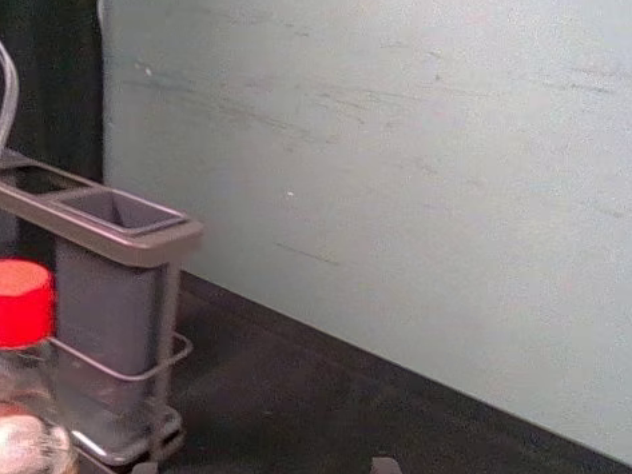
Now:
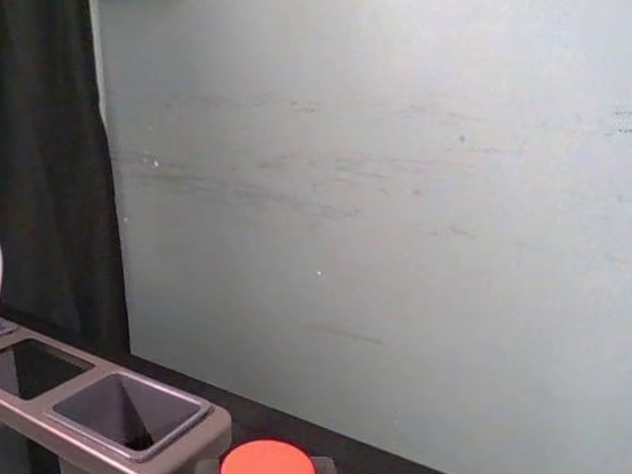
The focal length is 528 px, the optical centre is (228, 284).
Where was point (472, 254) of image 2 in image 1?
[429, 188]
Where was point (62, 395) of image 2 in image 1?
[65, 196]
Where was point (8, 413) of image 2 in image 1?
[19, 203]
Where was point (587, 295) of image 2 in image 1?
[521, 235]
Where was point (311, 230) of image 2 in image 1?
[288, 152]
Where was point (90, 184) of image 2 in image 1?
[80, 83]
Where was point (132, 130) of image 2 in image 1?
[128, 34]
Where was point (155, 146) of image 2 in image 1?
[149, 53]
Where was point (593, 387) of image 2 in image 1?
[513, 319]
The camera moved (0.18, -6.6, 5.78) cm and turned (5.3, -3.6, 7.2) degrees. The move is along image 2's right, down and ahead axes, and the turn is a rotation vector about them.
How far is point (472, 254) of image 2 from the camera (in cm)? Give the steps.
Same point in image 1: (429, 188)
Lens distortion: small
Without the rotation = (429, 188) rotated by (-5.3, 3.6, -7.2) degrees = (454, 209)
Parallax in y = 209 − 254 = -45 px
Pixels from centre = 209 − 284 = -75 px
Depth = (focal length × move down − pixels from centre × move ahead) ÷ parallax = (528 × (-6.6) − (-75) × 5.78) ÷ (-45) = (-3484.8 − (-433.5)) ÷ (-45) = -3051.3 ÷ (-45) = 67.8 cm
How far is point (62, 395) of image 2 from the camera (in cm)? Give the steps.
Same point in image 1: (65, 196)
Lens distortion: small
Without the rotation = (65, 196) rotated by (-5.3, 3.6, -7.2) degrees = (96, 265)
Parallax in y = 265 − 395 = -130 px
Pixels from centre = 265 − 284 = -19 px
Depth = (focal length × move down − pixels from centre × move ahead) ÷ parallax = (528 × (-6.6) − (-19) × 5.78) ÷ (-130) = (-3484.8 − (-109.82)) ÷ (-130) = -3374.98 ÷ (-130) = 26.0 cm
